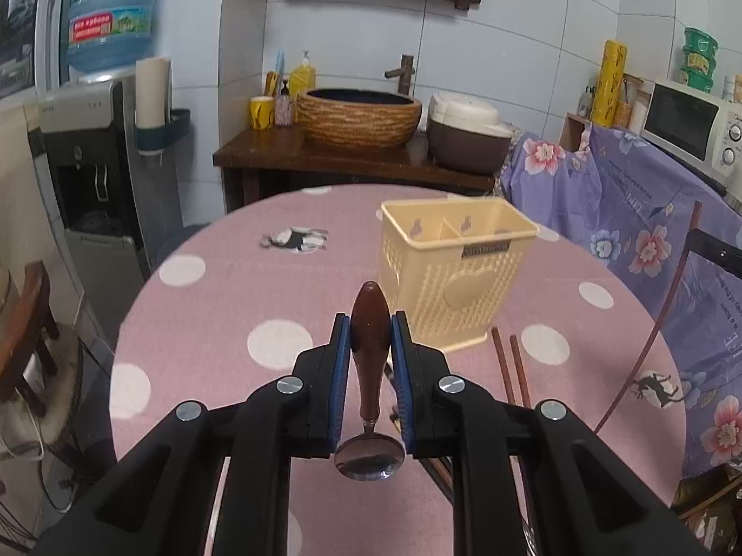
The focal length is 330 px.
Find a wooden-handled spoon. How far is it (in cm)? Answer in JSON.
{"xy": [370, 324], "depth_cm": 11.8}
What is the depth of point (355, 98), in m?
1.103
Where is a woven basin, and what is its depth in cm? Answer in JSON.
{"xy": [359, 116], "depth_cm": 81.8}
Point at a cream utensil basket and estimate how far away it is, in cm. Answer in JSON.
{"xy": [457, 275], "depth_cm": 27.6}
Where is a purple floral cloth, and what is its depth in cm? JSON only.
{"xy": [641, 227], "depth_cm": 74.8}
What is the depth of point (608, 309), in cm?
42.5
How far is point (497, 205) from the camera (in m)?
0.334
